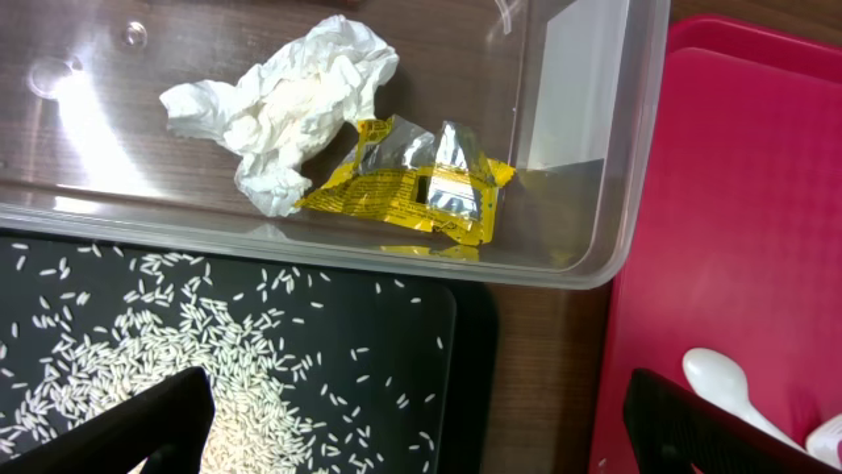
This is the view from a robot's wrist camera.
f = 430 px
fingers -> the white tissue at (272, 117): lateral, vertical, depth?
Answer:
67 mm left, 36 mm up and 126 mm forward to get there.
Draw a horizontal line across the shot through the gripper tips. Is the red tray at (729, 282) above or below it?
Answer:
In the shot, the red tray at (729, 282) is above the gripper tips.
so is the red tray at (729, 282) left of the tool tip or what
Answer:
No
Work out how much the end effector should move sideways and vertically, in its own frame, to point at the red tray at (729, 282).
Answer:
To center the red tray at (729, 282) on the tool axis, the gripper moves 204 mm right and 77 mm down.
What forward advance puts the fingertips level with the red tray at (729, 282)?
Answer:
That'd be 169 mm.
